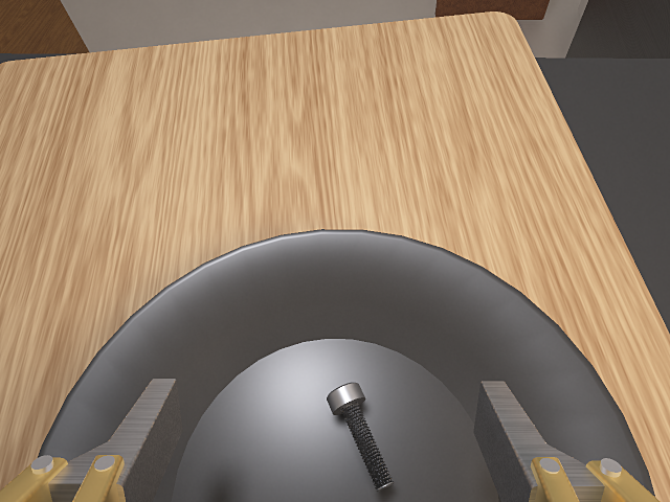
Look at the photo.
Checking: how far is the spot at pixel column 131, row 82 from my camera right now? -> 337 mm
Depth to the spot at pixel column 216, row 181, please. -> 282 mm
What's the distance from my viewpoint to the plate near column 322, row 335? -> 221 mm
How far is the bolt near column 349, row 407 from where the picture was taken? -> 193 mm
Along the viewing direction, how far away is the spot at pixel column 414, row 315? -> 218 mm
